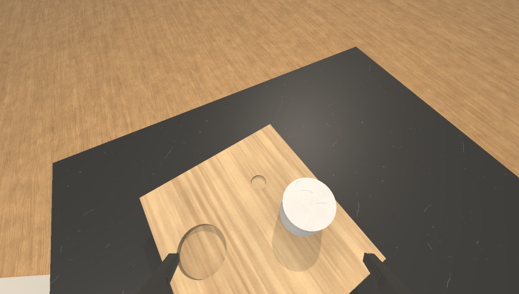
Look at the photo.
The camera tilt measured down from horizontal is 60 degrees.
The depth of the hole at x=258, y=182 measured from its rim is 3 millimeters.
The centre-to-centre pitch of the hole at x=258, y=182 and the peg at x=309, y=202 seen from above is 45 millimeters.
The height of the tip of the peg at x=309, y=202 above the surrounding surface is 34 millimeters.
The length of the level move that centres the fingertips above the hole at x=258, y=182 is 61 millimeters.
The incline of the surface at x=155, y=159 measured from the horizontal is 0 degrees.
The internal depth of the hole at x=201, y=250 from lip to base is 7 millimeters.
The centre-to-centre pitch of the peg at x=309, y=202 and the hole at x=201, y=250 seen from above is 85 millimeters.
